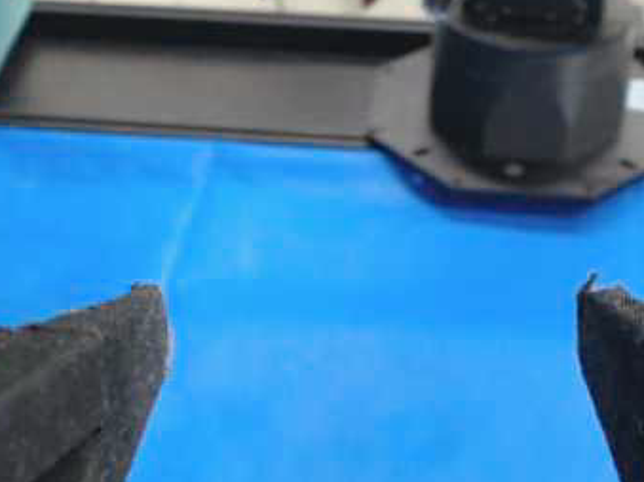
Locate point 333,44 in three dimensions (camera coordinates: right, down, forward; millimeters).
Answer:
(9, -151, 932)

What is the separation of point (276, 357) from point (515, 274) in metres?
0.15

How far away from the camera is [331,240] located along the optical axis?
0.72 meters

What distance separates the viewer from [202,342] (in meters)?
0.64

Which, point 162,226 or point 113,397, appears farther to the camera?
point 162,226

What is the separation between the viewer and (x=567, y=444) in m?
0.57

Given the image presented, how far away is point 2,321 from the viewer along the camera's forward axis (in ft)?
2.17

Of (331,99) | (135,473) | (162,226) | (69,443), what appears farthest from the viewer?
(331,99)

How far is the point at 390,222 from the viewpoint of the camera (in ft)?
2.40

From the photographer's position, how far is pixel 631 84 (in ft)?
2.73

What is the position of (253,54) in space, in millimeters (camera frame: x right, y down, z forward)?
(-52, -143, 929)

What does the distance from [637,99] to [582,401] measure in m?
0.29

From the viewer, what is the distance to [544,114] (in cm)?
73.1

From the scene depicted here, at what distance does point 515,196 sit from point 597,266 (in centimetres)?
7.0

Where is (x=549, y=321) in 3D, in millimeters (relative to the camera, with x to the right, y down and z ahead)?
(123, 44, 651)

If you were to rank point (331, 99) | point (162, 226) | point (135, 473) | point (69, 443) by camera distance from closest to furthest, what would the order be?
point (69, 443) < point (135, 473) < point (162, 226) < point (331, 99)

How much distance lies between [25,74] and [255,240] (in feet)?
0.93

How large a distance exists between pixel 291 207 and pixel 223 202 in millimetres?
43

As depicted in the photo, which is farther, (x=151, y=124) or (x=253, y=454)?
(x=151, y=124)

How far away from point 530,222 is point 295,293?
155mm

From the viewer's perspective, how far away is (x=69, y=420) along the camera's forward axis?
5.12 inches

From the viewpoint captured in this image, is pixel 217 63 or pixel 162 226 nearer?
pixel 162 226

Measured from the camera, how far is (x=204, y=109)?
85.3cm
